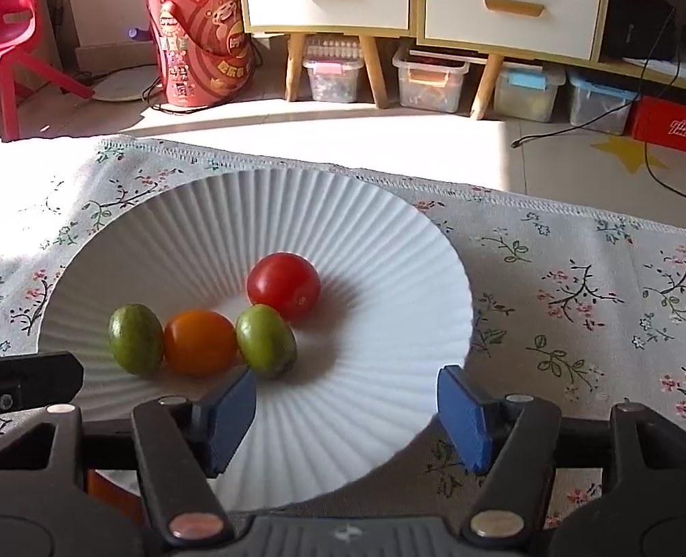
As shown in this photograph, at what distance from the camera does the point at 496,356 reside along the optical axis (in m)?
0.260

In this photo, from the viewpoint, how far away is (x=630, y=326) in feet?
0.883

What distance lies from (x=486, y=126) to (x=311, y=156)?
40.7 cm

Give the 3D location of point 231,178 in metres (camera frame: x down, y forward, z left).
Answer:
(-0.062, 0.308, 0.070)

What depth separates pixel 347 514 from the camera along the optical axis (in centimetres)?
20.1

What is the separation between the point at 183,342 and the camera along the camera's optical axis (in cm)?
22.9

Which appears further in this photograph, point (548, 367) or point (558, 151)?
point (558, 151)

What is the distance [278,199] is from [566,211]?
208 mm

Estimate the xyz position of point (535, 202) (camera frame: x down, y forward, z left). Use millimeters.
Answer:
(-55, 354, -141)

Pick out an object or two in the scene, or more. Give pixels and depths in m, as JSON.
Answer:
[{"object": "white ribbed plate", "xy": [417, 239], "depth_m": 0.266}, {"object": "orange fruit", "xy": [200, 341], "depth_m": 0.232}, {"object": "red tomato", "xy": [284, 287], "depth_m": 0.252}, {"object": "floral cloth", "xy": [657, 314], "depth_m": 0.274}]

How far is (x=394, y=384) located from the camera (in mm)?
215

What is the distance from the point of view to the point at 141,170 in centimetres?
38.1

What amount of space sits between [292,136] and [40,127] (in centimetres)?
78.0

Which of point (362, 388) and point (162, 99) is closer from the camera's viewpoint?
point (362, 388)

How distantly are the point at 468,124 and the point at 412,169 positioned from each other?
0.233 metres

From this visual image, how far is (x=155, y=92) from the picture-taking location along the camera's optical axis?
1.285m

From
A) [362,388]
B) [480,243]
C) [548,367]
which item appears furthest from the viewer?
[480,243]

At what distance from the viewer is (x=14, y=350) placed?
259mm
